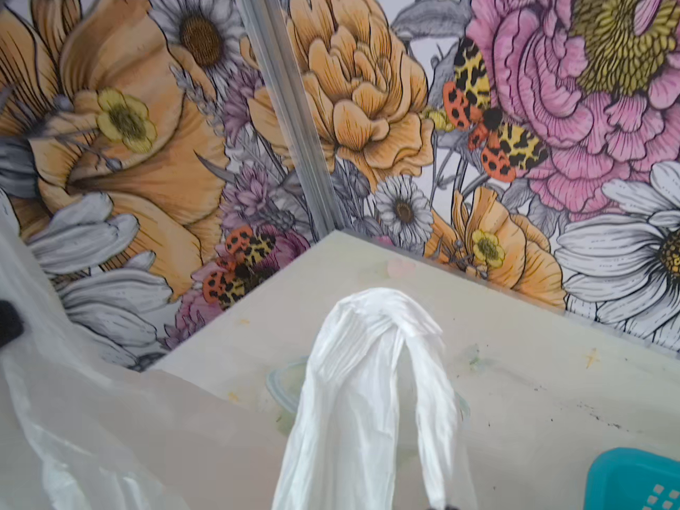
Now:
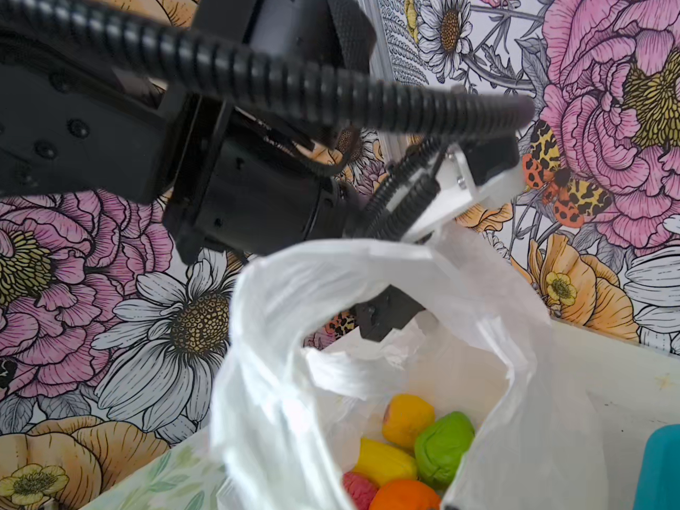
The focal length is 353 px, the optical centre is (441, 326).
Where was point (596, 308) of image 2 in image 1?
[525, 272]
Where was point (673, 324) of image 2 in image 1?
[601, 294]
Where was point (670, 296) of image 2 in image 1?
[601, 266]
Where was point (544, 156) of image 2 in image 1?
[471, 87]
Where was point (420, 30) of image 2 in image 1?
out of view
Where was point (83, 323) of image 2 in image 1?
out of view
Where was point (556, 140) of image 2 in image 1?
[486, 68]
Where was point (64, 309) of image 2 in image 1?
out of view
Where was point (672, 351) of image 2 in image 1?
[596, 319]
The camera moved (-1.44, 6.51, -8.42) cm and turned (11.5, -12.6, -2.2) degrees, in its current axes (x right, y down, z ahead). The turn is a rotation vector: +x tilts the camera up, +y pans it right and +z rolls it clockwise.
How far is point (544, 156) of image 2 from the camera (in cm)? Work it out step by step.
Same point in image 1: (471, 87)
Lens distortion: small, but non-square pixels can throw off triangulation
Depth by eye ≈ 53.4 cm
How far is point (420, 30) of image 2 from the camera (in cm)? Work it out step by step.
Same point in image 1: out of view, so can't triangulate
Depth by eye ≈ 58.4 cm
